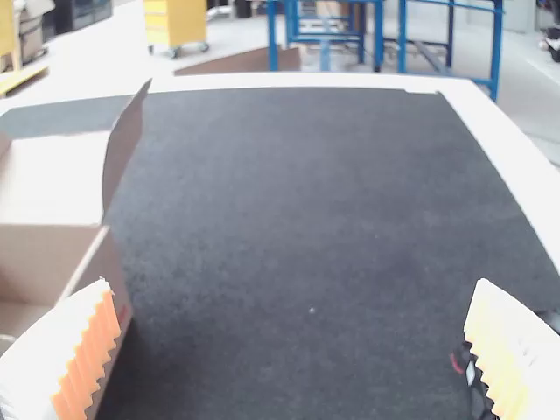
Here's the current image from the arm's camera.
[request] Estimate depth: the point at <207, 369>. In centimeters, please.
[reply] 33.1
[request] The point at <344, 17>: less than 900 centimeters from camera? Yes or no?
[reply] Yes.
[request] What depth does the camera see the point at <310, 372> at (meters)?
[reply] 0.328
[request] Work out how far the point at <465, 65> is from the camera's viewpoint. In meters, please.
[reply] 4.171
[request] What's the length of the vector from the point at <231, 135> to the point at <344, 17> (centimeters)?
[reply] 427.2
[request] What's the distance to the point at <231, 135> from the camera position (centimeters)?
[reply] 72.1
